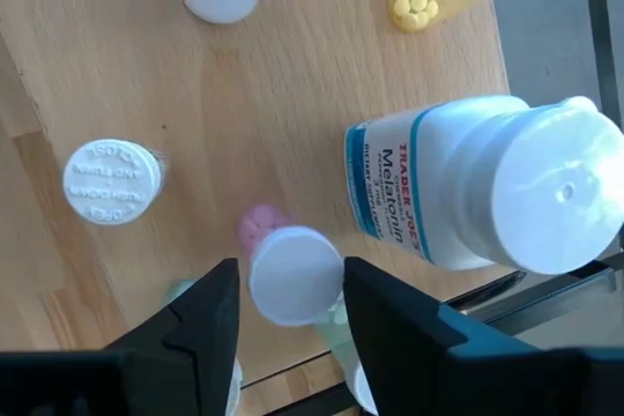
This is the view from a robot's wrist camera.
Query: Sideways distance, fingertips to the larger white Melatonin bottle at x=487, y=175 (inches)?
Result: right: 1.5 inches
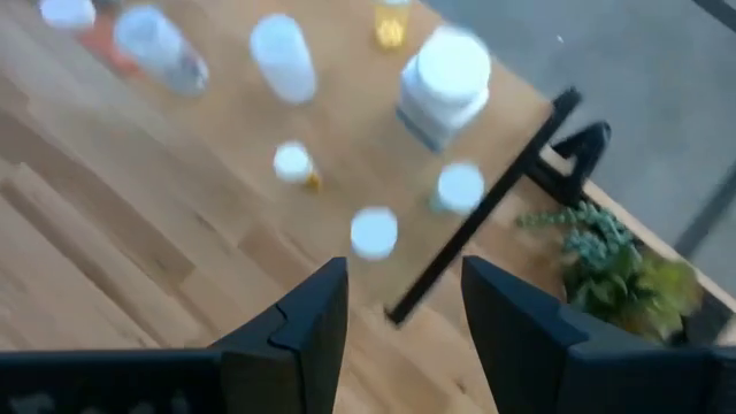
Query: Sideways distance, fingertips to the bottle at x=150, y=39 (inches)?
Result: left: 5.8 inches
